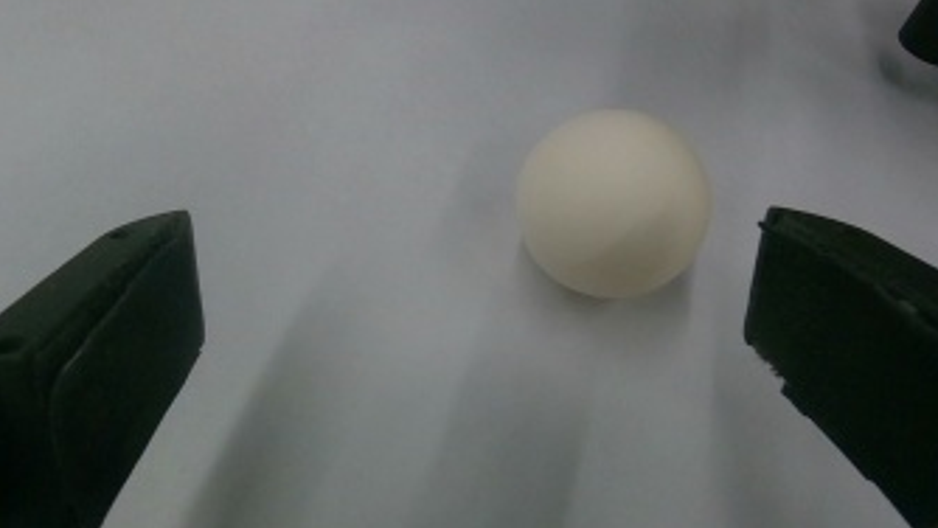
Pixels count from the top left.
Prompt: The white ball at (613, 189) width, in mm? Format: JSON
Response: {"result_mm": 37}

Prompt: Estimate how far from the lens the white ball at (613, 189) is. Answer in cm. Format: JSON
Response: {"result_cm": 11.5}

